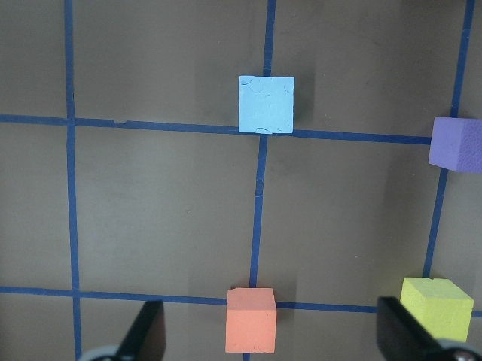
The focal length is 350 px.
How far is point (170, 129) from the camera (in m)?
0.445
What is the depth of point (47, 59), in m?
0.430
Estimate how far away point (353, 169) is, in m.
0.454
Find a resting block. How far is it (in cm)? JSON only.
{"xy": [251, 306], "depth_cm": 43.4}
